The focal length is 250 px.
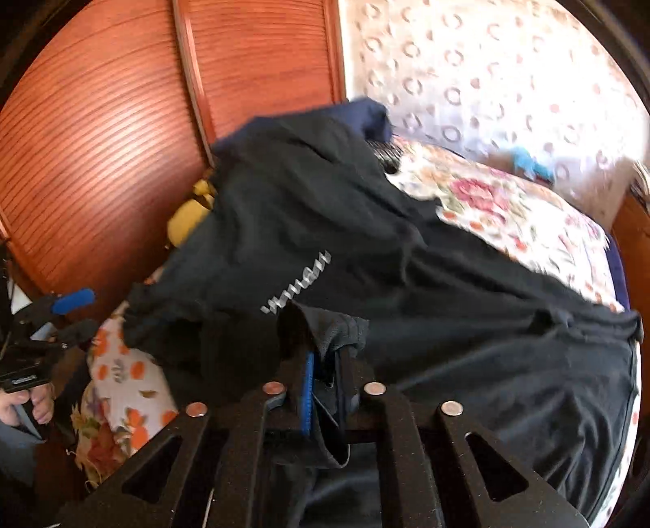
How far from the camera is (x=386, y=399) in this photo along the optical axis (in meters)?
0.071

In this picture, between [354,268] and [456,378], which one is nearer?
[456,378]

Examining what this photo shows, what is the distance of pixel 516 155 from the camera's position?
49.86 inches

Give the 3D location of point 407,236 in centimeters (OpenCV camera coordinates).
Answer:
(9.5, -4.6, 28.9)

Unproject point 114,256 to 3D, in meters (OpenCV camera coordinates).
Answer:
(-0.608, -0.052, 0.549)

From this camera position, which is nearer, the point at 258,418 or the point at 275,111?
the point at 258,418

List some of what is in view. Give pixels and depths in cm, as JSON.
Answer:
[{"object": "crumpled dark shirt", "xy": [406, 284], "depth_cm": 25.7}]

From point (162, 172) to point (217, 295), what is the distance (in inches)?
22.77

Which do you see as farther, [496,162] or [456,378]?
[496,162]

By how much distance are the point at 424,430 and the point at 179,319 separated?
0.253 meters

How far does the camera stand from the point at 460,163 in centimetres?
104.4

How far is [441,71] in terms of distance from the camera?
3.948ft

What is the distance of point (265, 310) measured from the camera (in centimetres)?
24.9

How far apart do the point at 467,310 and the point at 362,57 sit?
6.878 feet

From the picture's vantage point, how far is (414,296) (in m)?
0.248

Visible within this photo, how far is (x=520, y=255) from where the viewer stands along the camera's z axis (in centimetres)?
61.8

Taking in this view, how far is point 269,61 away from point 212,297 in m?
0.844

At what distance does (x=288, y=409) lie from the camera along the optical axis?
0.073 meters
